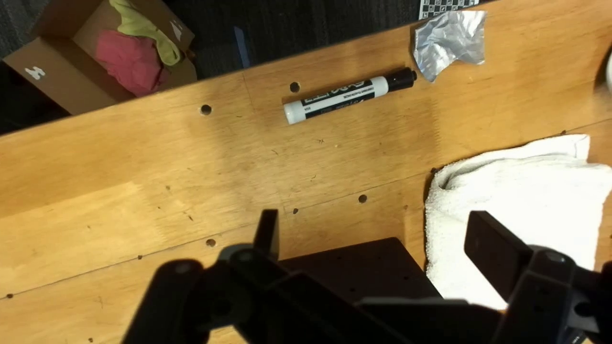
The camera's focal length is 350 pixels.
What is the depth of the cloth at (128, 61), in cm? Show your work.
True size ≈ 14.7 cm
Edges: (114, 77), (149, 38)
Apparent size = √((149 − 114)² + (77 − 38)²) = 52 px
Depth = focal length × true size / apparent size = 350 × 14.7 / 52 = 98.9 cm
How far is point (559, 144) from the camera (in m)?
0.367
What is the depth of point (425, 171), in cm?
36.0
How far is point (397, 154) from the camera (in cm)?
34.9
